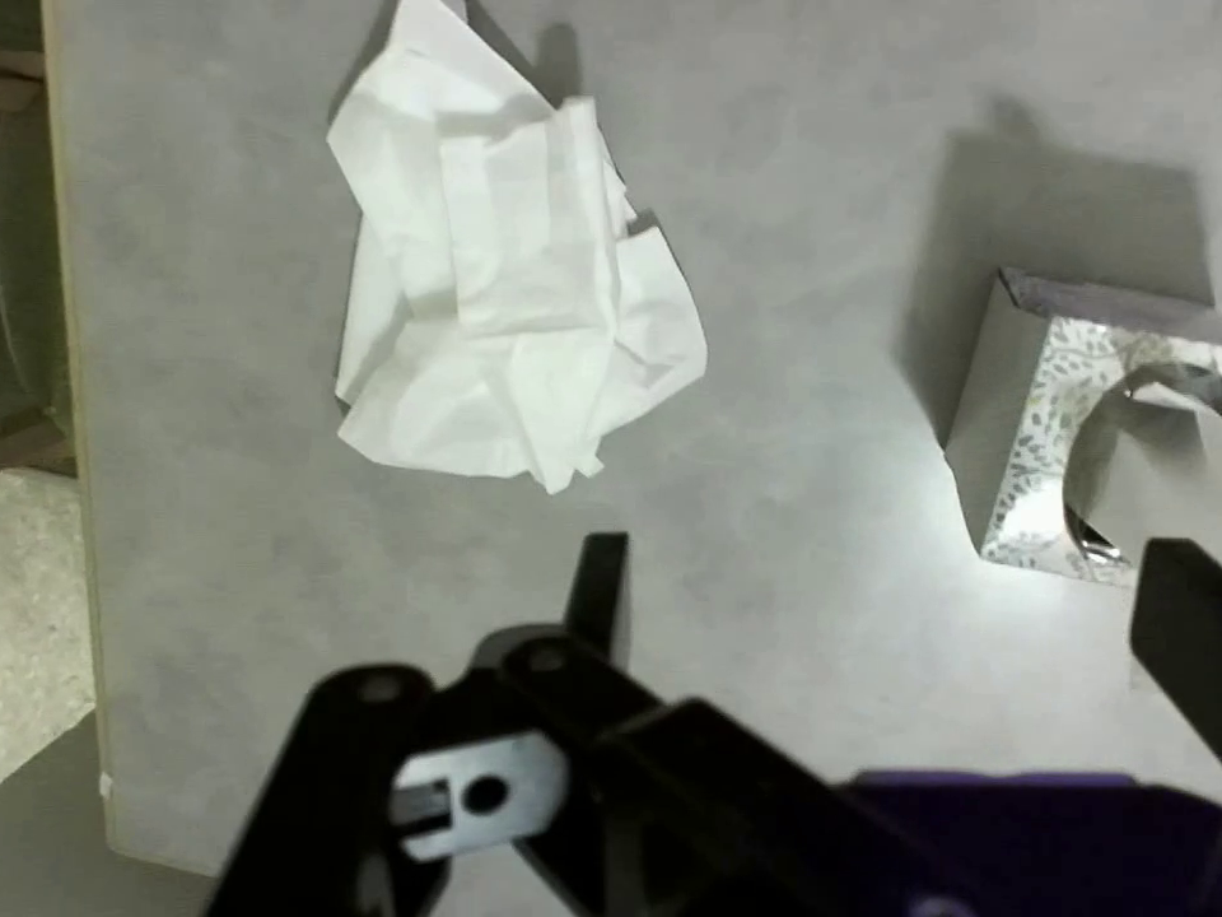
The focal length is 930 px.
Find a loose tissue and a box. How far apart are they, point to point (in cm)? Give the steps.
Loose tissue: pixel (512, 293), depth ≈ 49.6 cm
Box: pixel (1027, 489), depth ≈ 40.2 cm
Offset across the image ≈ 26.3 cm
Depth offset = 49.6 - 40.2 = 9.4 cm
Straight-line distance = sqrt(offset across the image^2 + depth offset^2) = sqrt(26.3^2 + 9.4^2) = 27.9 cm
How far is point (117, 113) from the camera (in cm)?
54.4
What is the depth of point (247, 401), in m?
0.596
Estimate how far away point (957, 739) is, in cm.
60.2
